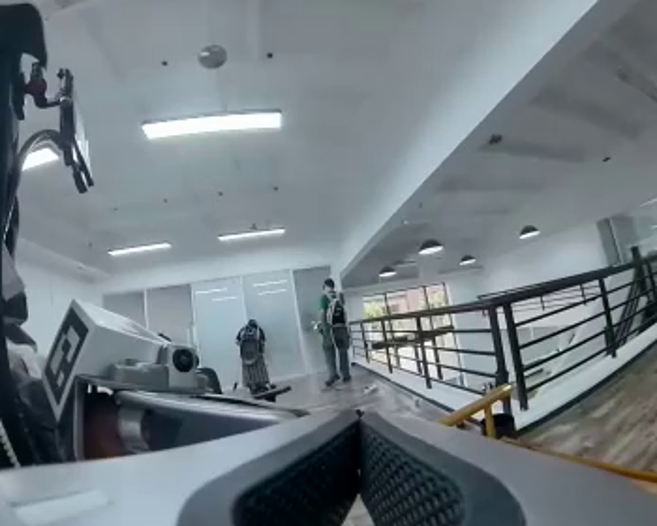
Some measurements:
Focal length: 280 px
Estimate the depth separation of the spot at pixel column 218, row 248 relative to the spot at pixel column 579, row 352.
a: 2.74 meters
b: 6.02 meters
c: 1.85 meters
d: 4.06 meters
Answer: d
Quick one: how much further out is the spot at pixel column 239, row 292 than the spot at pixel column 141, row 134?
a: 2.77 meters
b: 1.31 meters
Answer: a
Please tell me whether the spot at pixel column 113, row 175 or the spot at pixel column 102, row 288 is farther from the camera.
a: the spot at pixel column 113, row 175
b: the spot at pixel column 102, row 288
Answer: b
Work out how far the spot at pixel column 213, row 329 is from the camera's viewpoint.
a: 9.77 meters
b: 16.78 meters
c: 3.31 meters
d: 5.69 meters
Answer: d
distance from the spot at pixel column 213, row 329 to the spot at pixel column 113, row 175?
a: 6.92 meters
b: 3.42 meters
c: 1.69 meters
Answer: b
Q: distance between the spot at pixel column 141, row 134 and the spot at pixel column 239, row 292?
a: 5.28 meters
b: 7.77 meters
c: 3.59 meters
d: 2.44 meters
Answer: c
